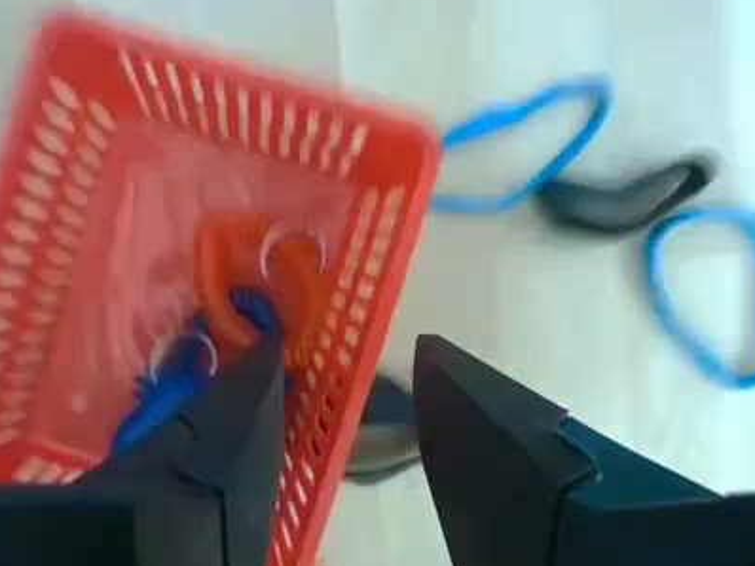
If the robot kept only the right half of the image, would the part of the red basket seen at (160, 135) still be visible?

No.

After the wrist spins the camera 360 degrees about its viewing axis, where does the red basket seen at (160, 135) appear, left or right?

Left.

